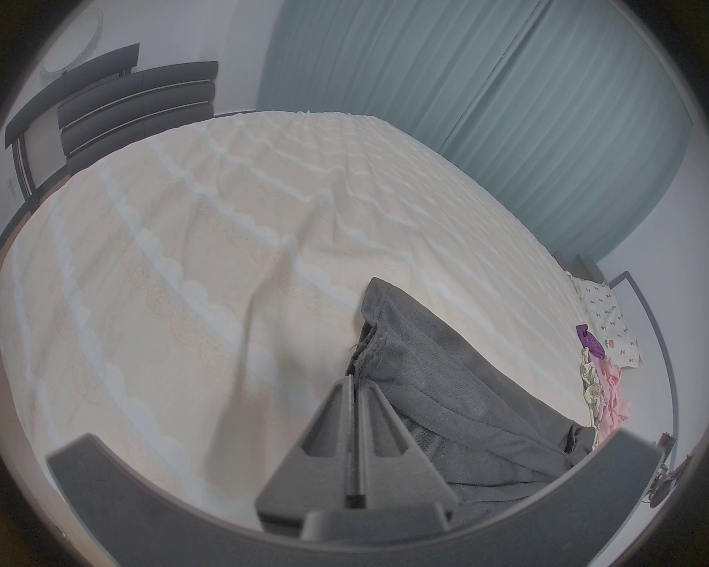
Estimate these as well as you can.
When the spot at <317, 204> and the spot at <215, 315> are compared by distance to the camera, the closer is the spot at <215, 315>.
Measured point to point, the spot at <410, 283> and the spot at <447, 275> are 7 centimetres apart.
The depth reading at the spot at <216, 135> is 21 centimetres.
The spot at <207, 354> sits 9 centimetres from the camera.
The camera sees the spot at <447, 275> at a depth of 22 centimetres.
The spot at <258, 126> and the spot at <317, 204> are 25 centimetres apart.
